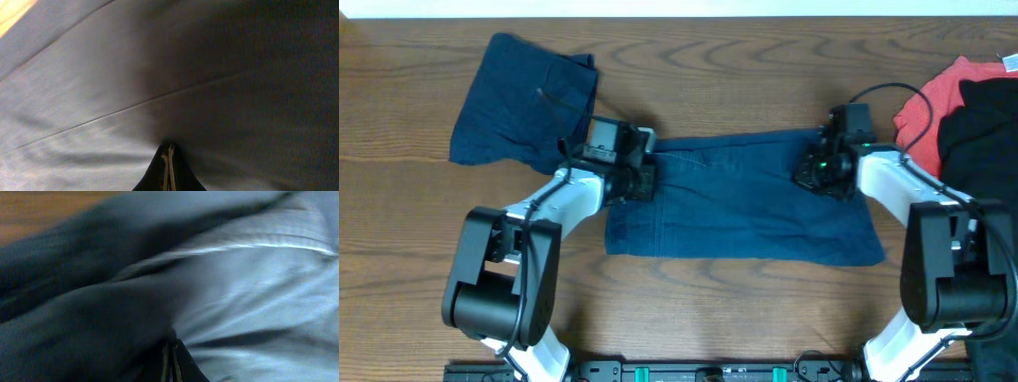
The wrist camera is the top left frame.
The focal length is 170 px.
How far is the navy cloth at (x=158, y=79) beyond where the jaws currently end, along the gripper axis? about 1.1cm
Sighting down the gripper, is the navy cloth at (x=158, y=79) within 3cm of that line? no
